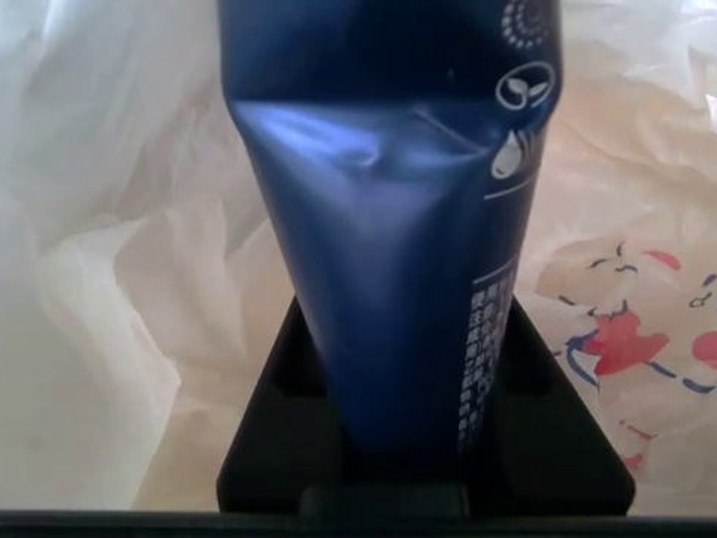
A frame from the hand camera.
the point at (85, 377) vs the point at (671, 487) nearer: the point at (671, 487)
d(the point at (85, 377), the point at (671, 487)): 235 mm
the point at (674, 224) z-depth: 193 mm
distance from camera to the point at (699, 437): 175 mm
dist the point at (699, 437) to the point at (680, 336): 38 mm
